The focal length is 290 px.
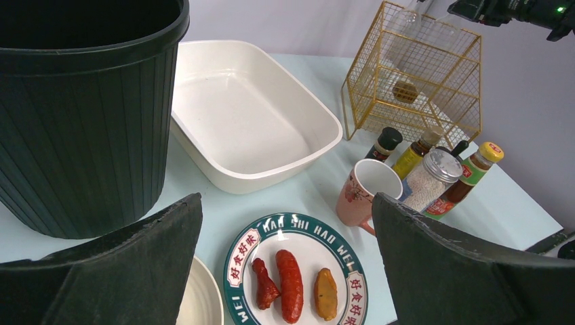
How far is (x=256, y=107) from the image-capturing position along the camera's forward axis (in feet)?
2.10

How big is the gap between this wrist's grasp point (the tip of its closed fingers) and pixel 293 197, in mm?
360

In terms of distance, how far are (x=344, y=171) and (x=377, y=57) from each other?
9.90 inches

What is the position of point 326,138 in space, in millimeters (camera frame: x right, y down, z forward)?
(71, -47, 562)

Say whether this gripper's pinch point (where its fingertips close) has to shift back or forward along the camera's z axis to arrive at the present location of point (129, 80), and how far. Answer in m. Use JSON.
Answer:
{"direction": "forward", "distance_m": 0.078}

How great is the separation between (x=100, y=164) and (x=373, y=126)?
58.8cm

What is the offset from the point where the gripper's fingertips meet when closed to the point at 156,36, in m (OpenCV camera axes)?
(-0.098, -0.114, 0.068)

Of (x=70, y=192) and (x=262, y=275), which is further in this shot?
(x=262, y=275)

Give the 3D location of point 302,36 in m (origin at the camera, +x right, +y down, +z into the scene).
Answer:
(0.038, -0.364, 0.839)

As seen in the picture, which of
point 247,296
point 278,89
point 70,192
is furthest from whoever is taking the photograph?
point 278,89

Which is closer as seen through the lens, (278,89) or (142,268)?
(142,268)

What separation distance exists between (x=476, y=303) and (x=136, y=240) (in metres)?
0.09

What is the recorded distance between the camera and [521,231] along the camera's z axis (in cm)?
62.6

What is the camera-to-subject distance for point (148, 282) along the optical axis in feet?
0.30

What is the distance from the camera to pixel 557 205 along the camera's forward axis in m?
0.72

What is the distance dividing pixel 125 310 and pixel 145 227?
26 millimetres

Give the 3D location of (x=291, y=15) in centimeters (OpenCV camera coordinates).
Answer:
(0.6, -39.5, 77.5)

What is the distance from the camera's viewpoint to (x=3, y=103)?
19.4cm

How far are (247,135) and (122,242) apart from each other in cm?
49.5

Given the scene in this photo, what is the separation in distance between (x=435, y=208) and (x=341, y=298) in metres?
0.23

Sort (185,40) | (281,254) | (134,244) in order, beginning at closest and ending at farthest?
(134,244), (281,254), (185,40)

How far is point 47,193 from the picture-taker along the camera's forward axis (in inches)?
10.97

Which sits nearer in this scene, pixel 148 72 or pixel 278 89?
pixel 148 72

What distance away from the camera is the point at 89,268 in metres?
0.07

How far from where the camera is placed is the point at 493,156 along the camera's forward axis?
0.43 metres

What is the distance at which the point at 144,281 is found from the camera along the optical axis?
9.0cm

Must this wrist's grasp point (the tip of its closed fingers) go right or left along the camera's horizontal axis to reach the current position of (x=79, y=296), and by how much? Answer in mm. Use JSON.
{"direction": "left", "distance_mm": 44}
